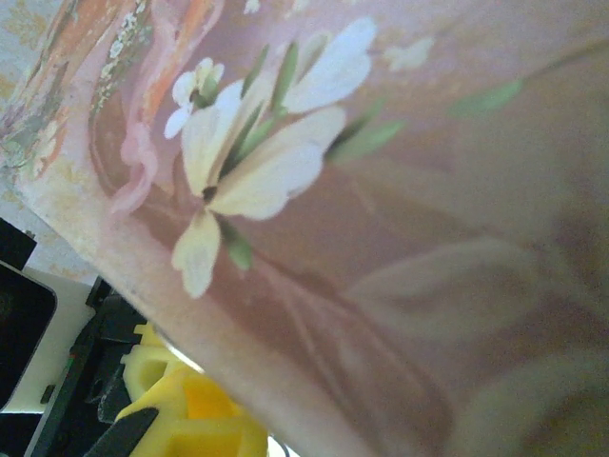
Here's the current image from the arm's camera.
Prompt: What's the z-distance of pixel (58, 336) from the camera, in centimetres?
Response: 13.7

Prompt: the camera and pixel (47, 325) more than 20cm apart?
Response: no

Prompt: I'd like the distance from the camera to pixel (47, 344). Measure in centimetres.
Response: 13.3

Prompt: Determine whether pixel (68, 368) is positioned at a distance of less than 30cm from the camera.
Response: yes

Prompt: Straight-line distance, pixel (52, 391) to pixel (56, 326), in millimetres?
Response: 25

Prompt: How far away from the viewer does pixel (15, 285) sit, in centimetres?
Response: 12.0

